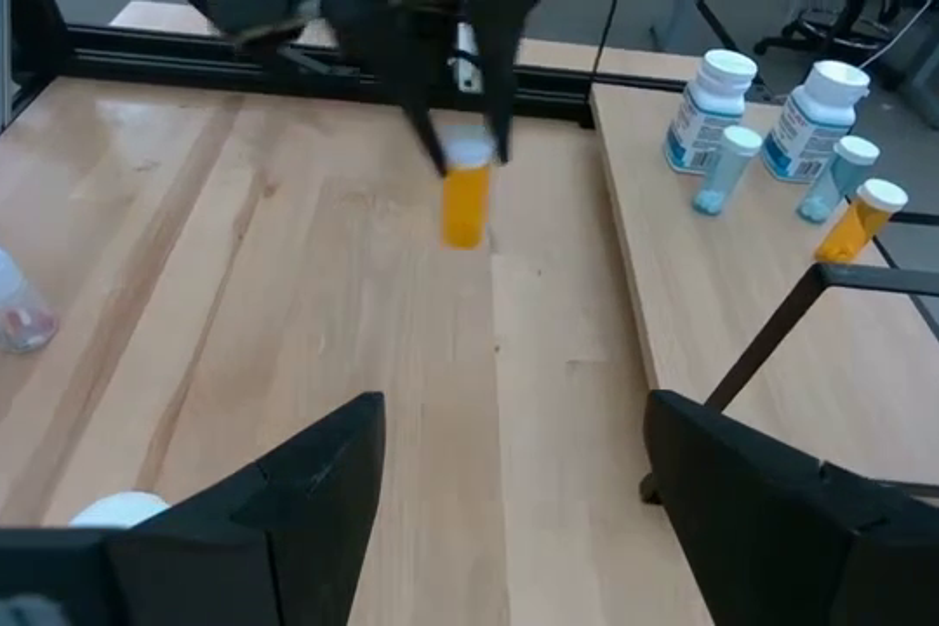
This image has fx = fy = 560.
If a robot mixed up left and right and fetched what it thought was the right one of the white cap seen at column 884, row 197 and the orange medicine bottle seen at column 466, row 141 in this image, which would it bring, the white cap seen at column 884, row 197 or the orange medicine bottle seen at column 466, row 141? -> the orange medicine bottle
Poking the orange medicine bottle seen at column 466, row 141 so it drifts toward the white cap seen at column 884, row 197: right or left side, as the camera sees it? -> left
